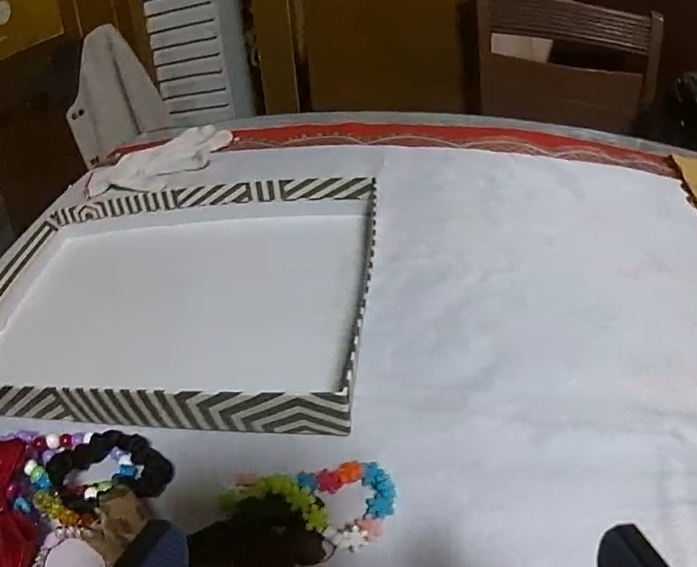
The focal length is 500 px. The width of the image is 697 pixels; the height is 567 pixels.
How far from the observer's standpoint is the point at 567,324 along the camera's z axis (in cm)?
31.3

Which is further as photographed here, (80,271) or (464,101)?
(464,101)

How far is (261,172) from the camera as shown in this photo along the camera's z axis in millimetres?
526

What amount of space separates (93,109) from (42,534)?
1012 millimetres

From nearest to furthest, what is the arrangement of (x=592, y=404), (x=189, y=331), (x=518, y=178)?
(x=592, y=404)
(x=189, y=331)
(x=518, y=178)

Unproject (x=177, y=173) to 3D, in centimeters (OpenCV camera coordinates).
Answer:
(-20.1, -13.6, 55.4)

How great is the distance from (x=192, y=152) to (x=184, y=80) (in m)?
0.692

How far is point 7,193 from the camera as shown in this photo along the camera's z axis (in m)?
1.052

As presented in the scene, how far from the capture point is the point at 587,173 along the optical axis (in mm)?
494

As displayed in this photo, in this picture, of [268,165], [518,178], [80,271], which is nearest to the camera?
[80,271]

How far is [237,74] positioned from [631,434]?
1.219 m

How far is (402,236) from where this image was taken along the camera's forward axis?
403mm

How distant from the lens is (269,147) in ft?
1.913

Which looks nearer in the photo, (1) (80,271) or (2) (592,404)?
(2) (592,404)

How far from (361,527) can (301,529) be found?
0.033 meters

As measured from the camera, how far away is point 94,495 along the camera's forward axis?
0.722 feet

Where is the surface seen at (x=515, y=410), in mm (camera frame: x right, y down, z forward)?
(93, 70, 261)

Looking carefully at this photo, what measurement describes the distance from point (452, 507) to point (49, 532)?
219 mm

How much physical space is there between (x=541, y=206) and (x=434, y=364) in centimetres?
22.7

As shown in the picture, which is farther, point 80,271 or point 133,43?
point 133,43

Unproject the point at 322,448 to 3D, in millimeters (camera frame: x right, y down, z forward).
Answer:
(-15, 87, 251)

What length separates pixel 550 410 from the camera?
0.259m

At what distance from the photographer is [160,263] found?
401 millimetres
